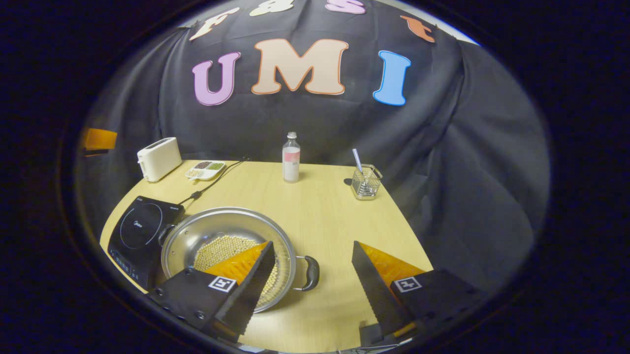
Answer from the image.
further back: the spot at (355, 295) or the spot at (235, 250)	spot at (235, 250)
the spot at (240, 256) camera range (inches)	4.2
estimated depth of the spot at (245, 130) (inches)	25.0
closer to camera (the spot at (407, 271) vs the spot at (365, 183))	spot at (407, 271)
